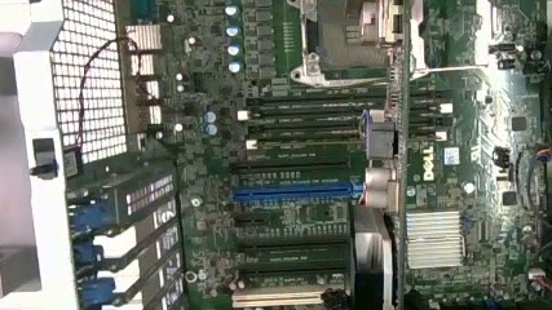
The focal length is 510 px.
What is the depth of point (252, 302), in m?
0.39
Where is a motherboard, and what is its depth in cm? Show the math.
Position in the image: (265, 85)
Endpoints: (152, 135), (537, 102)
Apparent size = √((537 − 152)² + (135 − 102)²) = 386 px
Real size ≈ 29.0 cm
Distance = focal length × real size / apparent size = 510 × 29.0 / 386 = 38.3 cm
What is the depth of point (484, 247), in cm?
40.1
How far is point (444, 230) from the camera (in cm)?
39.4
